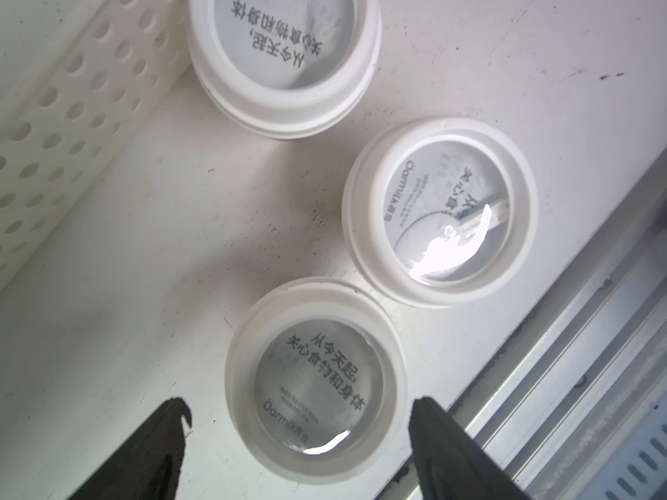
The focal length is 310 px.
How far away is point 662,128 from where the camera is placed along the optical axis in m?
0.214

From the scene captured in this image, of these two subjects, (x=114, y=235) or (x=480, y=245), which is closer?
(x=480, y=245)

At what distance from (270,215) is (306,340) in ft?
0.273

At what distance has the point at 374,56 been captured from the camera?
11.3cm

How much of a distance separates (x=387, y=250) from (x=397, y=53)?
130mm

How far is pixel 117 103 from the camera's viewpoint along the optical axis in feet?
0.427

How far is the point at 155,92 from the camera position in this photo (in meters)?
0.151

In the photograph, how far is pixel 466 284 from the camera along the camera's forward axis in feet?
0.399

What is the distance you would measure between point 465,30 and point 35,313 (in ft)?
0.976

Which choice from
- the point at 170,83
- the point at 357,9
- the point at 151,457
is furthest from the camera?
the point at 170,83

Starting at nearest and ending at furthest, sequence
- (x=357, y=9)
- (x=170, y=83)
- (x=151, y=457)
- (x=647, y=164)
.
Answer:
1. (x=151, y=457)
2. (x=357, y=9)
3. (x=170, y=83)
4. (x=647, y=164)

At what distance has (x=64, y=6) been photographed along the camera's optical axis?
0.150m

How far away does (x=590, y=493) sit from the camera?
0.228m

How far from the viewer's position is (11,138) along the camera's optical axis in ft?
0.298

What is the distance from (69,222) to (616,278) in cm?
33.7

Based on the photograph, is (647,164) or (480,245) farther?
(647,164)

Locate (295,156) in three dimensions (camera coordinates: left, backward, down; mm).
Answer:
(24, -179, -52)

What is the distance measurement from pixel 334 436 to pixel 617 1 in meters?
0.279

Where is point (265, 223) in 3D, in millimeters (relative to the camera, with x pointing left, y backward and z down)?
(41, -180, -15)

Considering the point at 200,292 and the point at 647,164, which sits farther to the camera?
the point at 647,164

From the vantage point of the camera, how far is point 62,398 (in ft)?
0.561

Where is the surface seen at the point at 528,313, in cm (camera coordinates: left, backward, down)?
(-12.3, -21.4, 3.7)

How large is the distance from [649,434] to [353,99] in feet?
0.921
